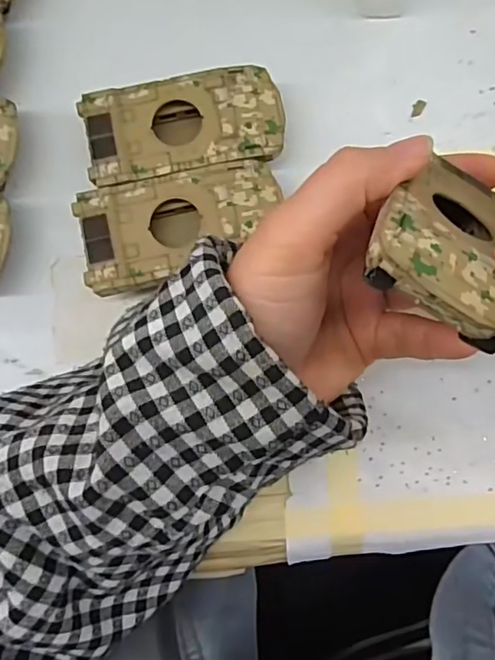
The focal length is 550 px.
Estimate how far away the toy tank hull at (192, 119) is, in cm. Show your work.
Edges: (86, 139), (283, 108)
True size ≈ 10.3 cm
Size in pixels = √((283 − 86)² + (139 − 108)²) = 199 px
Distance from the camera = focal length × true size / size in pixels = 550 × 10.3 / 199 = 28.5 cm
